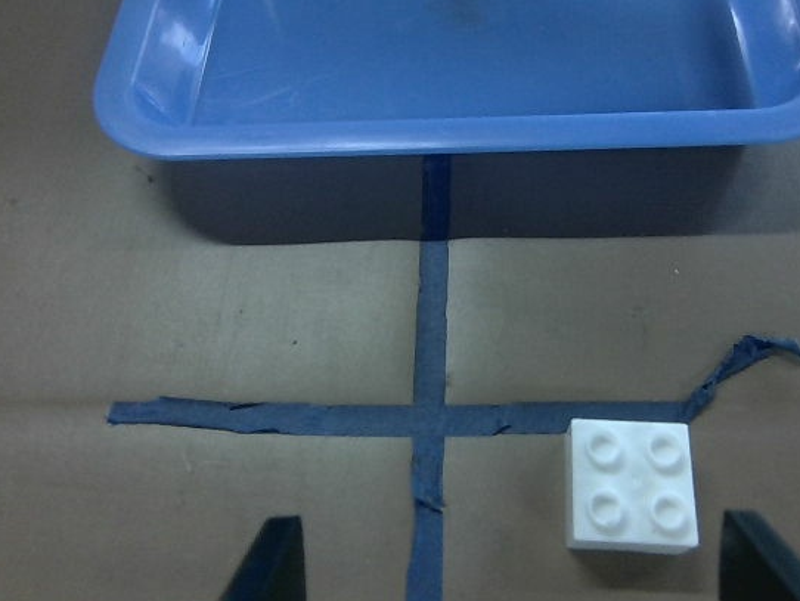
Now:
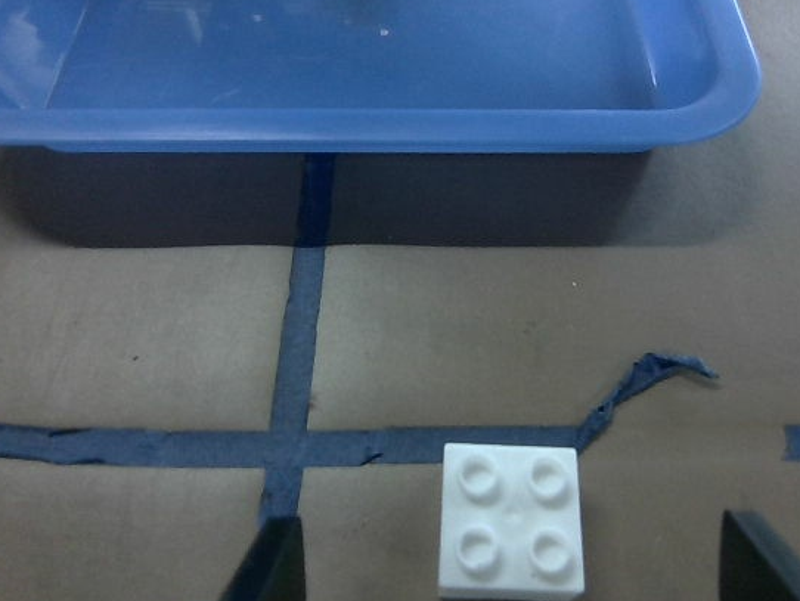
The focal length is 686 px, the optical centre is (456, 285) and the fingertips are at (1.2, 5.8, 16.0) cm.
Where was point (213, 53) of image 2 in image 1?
[333, 64]
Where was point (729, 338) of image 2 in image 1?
out of view
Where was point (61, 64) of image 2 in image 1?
[199, 81]
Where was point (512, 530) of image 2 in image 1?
[636, 494]
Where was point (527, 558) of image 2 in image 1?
[649, 517]
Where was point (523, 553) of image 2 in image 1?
[645, 512]
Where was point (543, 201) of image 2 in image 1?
[645, 193]
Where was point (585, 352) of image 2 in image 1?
[688, 334]
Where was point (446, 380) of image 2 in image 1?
[563, 360]
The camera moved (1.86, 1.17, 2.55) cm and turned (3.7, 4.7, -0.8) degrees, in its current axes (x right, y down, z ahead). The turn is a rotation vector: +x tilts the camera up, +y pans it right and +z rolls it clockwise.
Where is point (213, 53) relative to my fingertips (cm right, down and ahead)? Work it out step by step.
Same point in image 1: (333, 64)
Lens distortion: small
Without the rotation = (333, 64) rotated by (-3.7, -4.7, 0.8) degrees = (280, 106)
Disparity in x = 280 - 213 = 67 px
Pixels from centre = 280 - 456 = -176 px
Depth = (focal length * move right - pixels from centre * move ahead) / disparity = (686 * 1.86 - (-176) * 2.55) / 67 = (1275.96 - (-448.8)) / 67 = 1724.76 / 67 = 25.7 cm
Right of the camera = (x - centre x) * depth / focal length = (213 - 456) * 25.7 / 686 = -9.1 cm
Down from the camera = (y - centre y) * depth / focal length = (53 - 285) * 25.7 / 686 = -8.7 cm
Offset = (right, down, depth) - fingertips = (-9.1, -8.7, 25.7) - (1.2, 5.8, 16.0) = (-10.3, -14.5, 9.7) cm
Between the fingers? no
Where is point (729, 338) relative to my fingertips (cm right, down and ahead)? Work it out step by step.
Same point in image 1: out of view, so can't triangulate
Depth by eye: about 20.4 cm
Right of the camera = (x - centre x) * depth / focal length = (729 - 456) * 20.4 / 686 = 8.1 cm
Down from the camera = (y - centre y) * depth / focal length = (338 - 285) * 20.4 / 686 = 1.6 cm
Offset = (right, down, depth) - fingertips = (8.1, 1.6, 20.4) - (1.2, 5.8, 16.0) = (6.9, -4.2, 4.4) cm
Between the fingers? no
